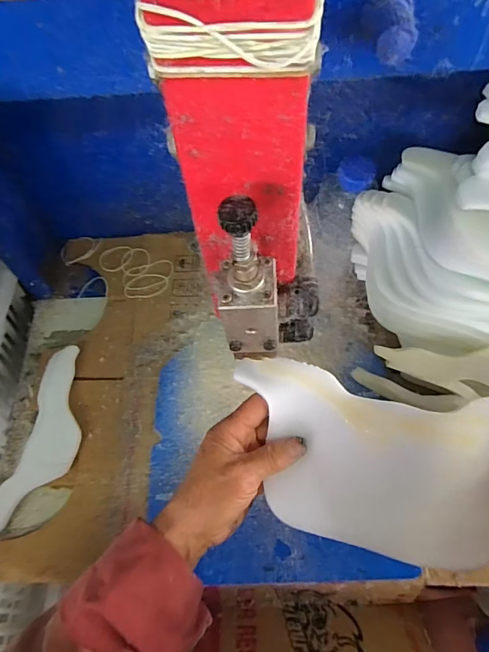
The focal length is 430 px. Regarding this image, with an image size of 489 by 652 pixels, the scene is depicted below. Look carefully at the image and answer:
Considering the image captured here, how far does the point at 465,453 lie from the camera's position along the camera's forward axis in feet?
1.027

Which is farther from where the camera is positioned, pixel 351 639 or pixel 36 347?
pixel 36 347

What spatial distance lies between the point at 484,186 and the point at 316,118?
0.242m

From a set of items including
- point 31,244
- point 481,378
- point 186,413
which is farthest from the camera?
point 31,244

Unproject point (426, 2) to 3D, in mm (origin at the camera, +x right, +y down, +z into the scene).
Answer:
(131, -232, 321)

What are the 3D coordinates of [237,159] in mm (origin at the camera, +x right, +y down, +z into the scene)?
(-3, -76, 200)

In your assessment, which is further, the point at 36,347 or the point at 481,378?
the point at 36,347

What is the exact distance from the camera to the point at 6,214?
0.601 metres

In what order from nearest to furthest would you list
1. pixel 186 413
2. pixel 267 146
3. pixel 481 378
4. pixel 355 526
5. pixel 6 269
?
pixel 267 146 → pixel 355 526 → pixel 481 378 → pixel 186 413 → pixel 6 269

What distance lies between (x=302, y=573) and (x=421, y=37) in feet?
1.670

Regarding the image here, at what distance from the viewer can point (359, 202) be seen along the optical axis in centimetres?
48.4

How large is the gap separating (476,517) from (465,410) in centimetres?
8.2

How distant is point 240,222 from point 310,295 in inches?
3.79

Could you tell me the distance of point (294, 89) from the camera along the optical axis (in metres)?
0.172

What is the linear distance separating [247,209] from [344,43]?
24.0 centimetres

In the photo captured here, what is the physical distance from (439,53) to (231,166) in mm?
260

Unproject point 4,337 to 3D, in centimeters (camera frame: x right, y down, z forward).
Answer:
(-35.5, 1.9, 62.4)

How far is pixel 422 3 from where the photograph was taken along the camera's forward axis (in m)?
0.321

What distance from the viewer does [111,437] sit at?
53.4 cm

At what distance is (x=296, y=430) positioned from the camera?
35.3 centimetres

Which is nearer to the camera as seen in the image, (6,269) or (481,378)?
(481,378)

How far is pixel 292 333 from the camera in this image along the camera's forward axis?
12.09 inches

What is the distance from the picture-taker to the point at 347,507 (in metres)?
0.337
